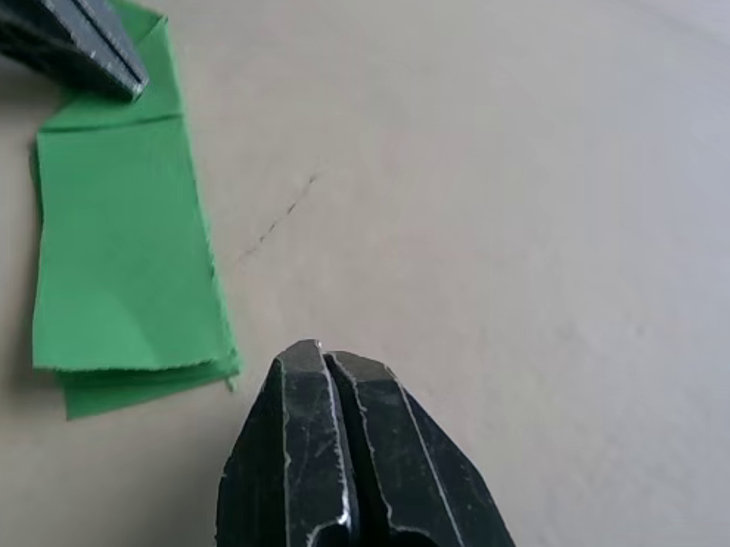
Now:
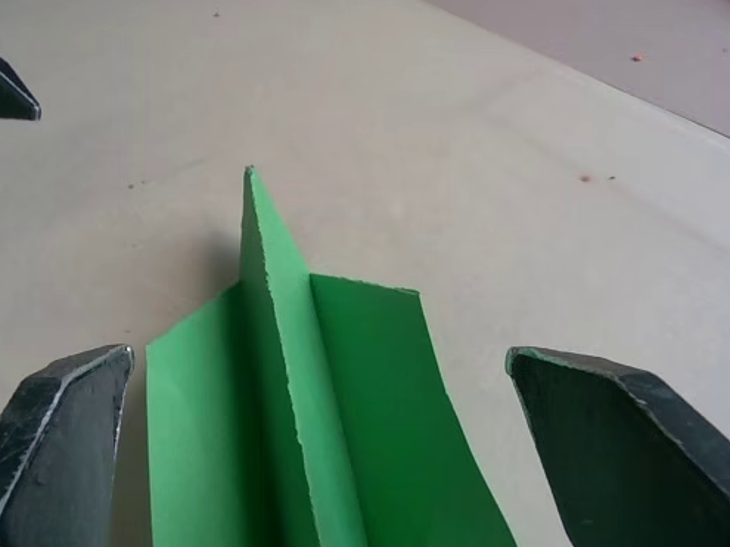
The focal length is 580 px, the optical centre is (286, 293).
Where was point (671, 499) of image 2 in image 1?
on the gripper
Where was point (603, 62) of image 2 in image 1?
out of view
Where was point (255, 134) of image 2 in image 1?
out of view
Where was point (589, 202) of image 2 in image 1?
out of view
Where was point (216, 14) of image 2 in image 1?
out of view
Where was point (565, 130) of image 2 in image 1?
out of view
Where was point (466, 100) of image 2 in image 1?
out of view
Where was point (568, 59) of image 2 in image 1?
out of view
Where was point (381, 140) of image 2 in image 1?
out of view
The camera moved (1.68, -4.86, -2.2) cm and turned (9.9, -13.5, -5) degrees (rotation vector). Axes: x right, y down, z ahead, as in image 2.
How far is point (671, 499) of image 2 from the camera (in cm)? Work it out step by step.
Match in image 1: it moves with the camera, so can't triangulate
Depth by eye ≈ 6.5 cm
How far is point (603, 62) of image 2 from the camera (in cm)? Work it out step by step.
Match in image 1: out of view, so can't triangulate
Depth by eye ≈ 23.0 cm
